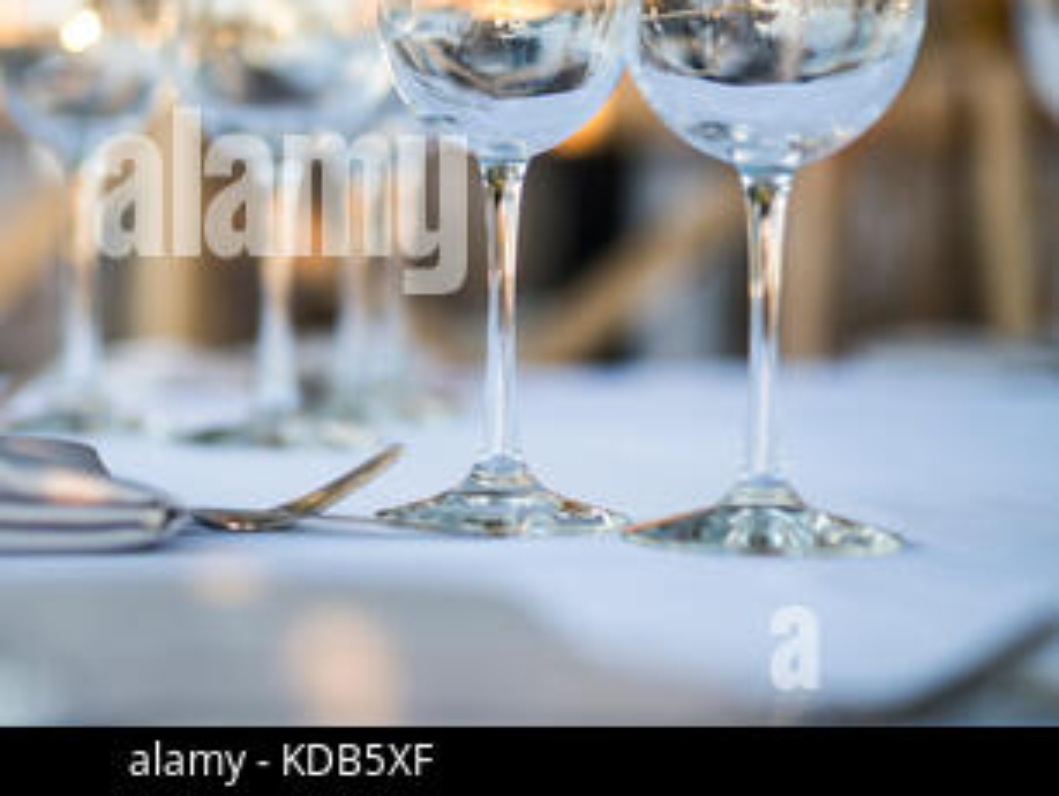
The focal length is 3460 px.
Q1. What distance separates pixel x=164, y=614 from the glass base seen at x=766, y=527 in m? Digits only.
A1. 0.182

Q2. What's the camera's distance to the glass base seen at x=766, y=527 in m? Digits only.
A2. 0.934

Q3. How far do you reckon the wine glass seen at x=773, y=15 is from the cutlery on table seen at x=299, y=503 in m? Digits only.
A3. 0.193

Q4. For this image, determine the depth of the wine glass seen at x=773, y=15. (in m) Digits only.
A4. 0.919

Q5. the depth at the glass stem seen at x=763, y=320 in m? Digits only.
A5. 0.946

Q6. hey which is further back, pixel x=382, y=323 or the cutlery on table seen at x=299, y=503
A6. pixel x=382, y=323

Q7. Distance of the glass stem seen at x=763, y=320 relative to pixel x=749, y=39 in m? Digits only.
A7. 0.079

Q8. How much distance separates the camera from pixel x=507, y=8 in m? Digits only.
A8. 0.950

